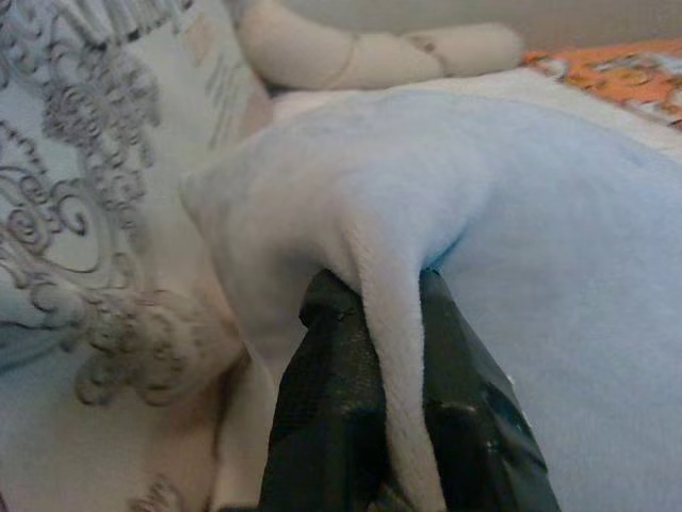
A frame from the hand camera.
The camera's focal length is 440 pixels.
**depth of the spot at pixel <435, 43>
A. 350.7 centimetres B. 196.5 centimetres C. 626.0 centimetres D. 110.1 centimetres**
D. 110.1 centimetres

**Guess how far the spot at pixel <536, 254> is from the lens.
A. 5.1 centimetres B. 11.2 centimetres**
B. 11.2 centimetres

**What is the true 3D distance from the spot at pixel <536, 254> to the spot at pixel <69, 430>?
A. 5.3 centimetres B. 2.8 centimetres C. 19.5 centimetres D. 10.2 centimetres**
C. 19.5 centimetres

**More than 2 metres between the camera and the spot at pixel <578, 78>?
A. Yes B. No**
B. No

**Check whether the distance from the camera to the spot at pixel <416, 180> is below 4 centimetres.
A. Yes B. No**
B. No

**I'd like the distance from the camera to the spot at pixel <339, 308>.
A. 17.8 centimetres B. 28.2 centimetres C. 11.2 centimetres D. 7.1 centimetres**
D. 7.1 centimetres

